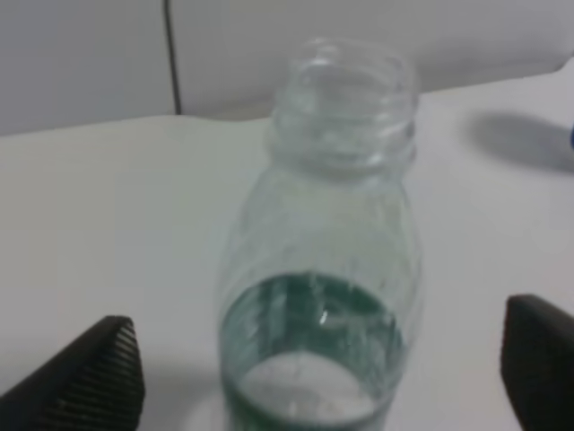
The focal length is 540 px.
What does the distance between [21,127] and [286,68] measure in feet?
0.670

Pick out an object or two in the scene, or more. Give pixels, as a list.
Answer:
- bottle (318, 268)

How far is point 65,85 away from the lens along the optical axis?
0.377 metres

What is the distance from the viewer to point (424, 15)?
47.3cm

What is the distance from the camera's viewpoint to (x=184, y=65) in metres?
0.409

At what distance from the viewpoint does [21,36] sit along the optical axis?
34.9cm

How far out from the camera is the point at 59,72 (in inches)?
14.61

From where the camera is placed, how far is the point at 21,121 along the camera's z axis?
1.237 ft

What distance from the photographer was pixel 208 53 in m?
0.412

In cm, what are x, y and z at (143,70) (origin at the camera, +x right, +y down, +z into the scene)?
(-10.2, -10.2, 39.4)

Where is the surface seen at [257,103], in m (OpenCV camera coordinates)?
(-0.024, -0.091, 0.456)

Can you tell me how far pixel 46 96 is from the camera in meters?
0.376
